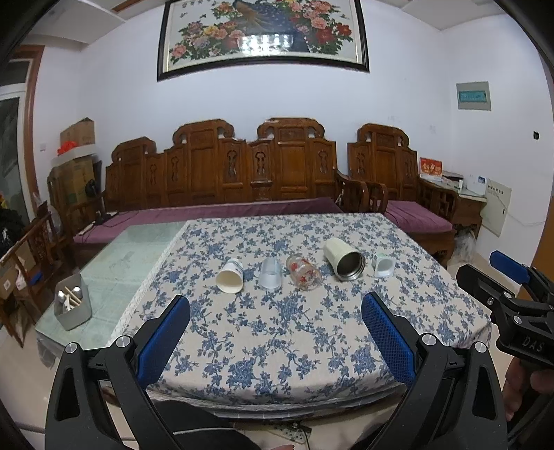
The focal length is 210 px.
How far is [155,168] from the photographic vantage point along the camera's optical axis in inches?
61.60

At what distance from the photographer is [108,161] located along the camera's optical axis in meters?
1.554

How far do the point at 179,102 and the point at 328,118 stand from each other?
4.035ft

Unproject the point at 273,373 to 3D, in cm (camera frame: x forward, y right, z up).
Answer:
(31.3, -0.6, -26.2)

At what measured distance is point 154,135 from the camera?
152.2cm

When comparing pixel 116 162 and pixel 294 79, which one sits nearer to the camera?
pixel 294 79

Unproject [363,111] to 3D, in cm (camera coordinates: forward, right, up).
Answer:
(150.7, 72.0, 96.0)

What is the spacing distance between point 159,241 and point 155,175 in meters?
1.066

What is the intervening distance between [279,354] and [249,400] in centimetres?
10.9

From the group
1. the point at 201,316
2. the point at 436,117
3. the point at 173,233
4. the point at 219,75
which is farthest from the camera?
the point at 436,117

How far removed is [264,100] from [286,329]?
1608 millimetres

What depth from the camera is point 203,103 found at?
1.459 meters

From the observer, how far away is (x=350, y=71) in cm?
137.9

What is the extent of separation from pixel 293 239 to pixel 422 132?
5.779ft

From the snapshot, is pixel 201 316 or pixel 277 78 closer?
pixel 201 316

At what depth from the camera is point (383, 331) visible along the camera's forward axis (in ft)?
0.273

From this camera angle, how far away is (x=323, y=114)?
60.04 inches

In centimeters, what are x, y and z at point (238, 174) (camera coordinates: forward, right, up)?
(160.3, -29.8, 38.8)

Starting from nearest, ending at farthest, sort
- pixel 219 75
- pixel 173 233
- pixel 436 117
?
pixel 173 233 < pixel 219 75 < pixel 436 117

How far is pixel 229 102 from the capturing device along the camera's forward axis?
1.471 meters

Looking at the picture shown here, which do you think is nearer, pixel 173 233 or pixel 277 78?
pixel 173 233

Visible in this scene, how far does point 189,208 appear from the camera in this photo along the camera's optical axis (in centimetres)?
154.0

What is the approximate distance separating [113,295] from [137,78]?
6.321 ft
